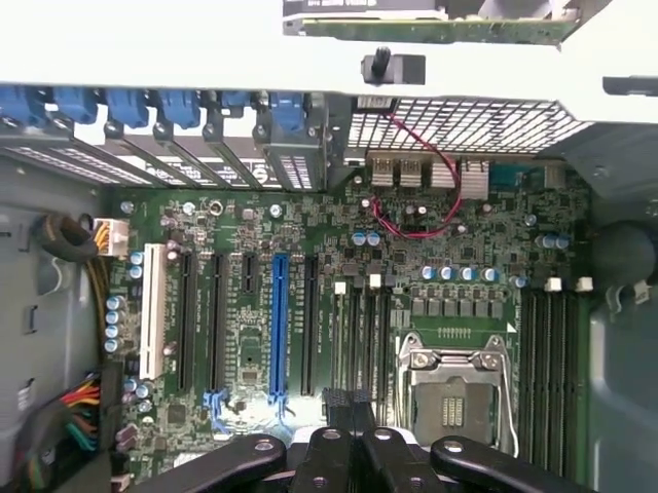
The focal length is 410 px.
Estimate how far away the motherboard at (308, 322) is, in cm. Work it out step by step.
Real size ≈ 32.1 cm
Edge pixels: (108, 324), (586, 321)
Size in the image = sqrt((586 - 108)^2 + (324 - 321)^2) = 478 px
Distance = focal length * real size / size in the image = 410 * 32.1 / 478 = 27.5 cm
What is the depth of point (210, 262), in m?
0.274
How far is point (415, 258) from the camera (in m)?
0.274
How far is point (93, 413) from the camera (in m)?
0.248
